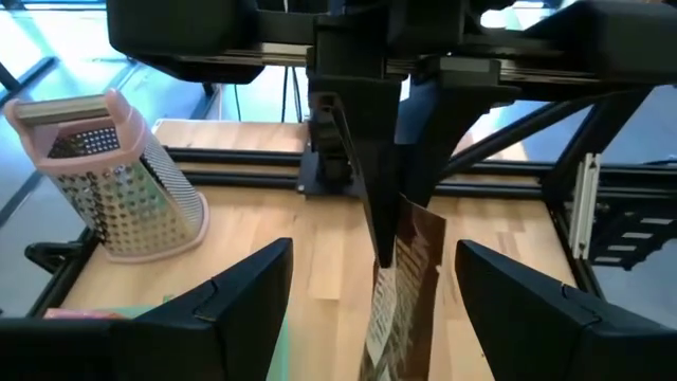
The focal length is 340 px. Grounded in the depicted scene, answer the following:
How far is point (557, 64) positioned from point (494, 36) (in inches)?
1.24

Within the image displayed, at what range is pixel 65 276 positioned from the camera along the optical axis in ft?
1.566

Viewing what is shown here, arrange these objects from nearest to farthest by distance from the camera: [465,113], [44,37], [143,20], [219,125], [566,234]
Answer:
[143,20] → [465,113] → [566,234] → [219,125] → [44,37]

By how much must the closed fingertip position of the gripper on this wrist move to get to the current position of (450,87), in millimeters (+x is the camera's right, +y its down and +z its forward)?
(25, -54, 2)

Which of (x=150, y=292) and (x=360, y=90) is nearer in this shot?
(x=360, y=90)

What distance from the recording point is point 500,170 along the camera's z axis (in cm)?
59.6

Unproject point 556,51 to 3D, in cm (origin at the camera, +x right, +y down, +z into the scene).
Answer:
(8.0, -5.3, 12.6)

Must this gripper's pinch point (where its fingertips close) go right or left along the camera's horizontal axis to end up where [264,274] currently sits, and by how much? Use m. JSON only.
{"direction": "left", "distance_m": 0.028}

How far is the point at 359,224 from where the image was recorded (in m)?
0.545

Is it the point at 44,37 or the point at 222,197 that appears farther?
the point at 44,37

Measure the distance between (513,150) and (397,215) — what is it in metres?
0.583

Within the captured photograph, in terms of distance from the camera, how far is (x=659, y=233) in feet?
1.924

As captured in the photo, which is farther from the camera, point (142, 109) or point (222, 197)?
point (142, 109)

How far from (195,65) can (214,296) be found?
0.360 feet

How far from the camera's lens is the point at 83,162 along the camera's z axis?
1.228 feet

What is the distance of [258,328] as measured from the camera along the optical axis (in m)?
0.077

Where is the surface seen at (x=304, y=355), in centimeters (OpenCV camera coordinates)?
(-4.7, 19.9, 42.2)

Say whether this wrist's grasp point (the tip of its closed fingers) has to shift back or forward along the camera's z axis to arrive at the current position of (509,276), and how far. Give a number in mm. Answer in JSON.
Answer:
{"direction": "back", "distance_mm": 32}

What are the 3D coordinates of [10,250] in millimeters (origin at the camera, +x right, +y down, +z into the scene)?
(-1444, 245, 1477)

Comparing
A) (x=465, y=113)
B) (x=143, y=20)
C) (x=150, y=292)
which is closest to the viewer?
(x=143, y=20)

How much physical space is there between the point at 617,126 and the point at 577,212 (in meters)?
0.130

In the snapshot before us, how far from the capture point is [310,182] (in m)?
0.574

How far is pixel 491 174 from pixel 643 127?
79.43 inches

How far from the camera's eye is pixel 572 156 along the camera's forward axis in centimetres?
49.5

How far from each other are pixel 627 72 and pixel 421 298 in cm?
10.0

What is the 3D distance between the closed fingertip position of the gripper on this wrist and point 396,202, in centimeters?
3.0

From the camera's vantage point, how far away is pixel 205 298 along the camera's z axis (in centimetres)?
6.6
